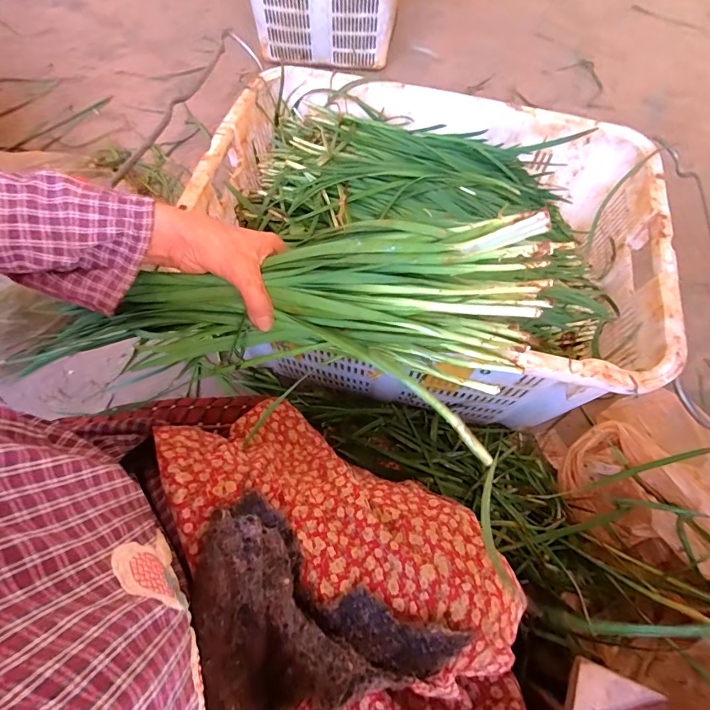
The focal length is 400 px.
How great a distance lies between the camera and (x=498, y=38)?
4.875 ft

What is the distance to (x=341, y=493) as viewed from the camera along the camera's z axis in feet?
1.331

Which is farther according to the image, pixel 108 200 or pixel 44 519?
pixel 108 200

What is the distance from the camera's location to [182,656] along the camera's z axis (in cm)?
20.1

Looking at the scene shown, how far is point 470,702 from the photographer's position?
38.3cm

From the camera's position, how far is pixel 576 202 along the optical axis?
790mm

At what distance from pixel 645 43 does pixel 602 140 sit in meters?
1.345

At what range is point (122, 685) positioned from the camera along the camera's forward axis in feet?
0.492

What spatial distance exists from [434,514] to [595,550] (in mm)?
467

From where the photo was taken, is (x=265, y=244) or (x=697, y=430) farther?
(x=697, y=430)

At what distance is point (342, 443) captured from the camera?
2.468 ft

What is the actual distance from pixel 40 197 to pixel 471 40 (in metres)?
1.675

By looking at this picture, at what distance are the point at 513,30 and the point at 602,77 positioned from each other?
38.4 centimetres

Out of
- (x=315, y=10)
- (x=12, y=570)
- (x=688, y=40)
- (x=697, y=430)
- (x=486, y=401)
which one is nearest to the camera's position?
(x=12, y=570)

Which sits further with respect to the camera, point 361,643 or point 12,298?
point 12,298

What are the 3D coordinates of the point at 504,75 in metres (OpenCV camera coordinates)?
(0.515, -0.960, 1.387)

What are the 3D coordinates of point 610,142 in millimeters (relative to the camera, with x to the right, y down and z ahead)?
(430, -358, 681)

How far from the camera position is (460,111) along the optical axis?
0.722 metres

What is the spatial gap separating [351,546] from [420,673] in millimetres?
103

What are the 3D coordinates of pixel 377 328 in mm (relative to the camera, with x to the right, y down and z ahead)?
(19, -23, 349)

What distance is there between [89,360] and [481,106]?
0.925 m

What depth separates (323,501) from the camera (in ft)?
1.321

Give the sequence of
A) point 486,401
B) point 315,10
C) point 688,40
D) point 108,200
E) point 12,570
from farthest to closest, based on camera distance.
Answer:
point 688,40, point 315,10, point 486,401, point 108,200, point 12,570
